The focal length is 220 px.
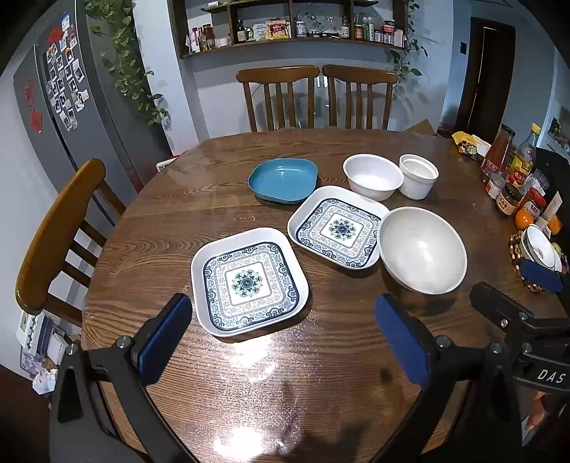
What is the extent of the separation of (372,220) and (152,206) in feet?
1.485

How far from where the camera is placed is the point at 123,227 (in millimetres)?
388

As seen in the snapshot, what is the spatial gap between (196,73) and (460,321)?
63.06 inches

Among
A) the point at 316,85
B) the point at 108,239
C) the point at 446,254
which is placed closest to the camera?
the point at 446,254

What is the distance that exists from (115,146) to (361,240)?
1.170 meters

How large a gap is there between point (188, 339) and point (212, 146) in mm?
514

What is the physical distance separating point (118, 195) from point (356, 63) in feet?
5.341

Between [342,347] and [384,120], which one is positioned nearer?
[342,347]

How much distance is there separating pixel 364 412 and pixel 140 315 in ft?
1.080

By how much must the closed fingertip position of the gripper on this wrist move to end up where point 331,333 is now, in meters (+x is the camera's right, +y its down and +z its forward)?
(0.055, 0.087, 0.108)

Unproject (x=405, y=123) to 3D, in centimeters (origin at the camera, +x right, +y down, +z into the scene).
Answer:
(86.4, -79.1, 127.4)

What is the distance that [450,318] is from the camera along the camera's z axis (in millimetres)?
225

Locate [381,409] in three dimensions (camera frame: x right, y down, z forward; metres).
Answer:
(0.107, 0.200, 0.169)

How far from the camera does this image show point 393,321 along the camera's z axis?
88 millimetres

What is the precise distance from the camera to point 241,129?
1.366 m

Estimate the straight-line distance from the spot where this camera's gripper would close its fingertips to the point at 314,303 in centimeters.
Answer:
15.2

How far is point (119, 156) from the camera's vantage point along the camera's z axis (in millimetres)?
831

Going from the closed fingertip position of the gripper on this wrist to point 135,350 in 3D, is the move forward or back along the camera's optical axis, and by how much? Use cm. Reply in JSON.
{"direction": "back", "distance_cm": 7.1}

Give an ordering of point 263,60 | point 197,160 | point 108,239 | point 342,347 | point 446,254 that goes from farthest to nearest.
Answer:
1. point 263,60
2. point 197,160
3. point 108,239
4. point 446,254
5. point 342,347

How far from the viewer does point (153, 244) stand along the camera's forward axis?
349 mm

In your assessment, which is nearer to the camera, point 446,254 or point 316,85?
point 446,254

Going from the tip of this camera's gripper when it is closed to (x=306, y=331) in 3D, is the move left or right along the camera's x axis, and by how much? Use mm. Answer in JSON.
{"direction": "right", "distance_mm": 24}

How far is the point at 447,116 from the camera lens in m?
2.340

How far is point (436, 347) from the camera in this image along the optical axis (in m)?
0.062

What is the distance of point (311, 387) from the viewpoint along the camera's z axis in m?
0.198

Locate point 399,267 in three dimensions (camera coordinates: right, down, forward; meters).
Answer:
(0.163, 0.050, 0.282)

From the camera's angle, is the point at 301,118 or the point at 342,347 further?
the point at 301,118
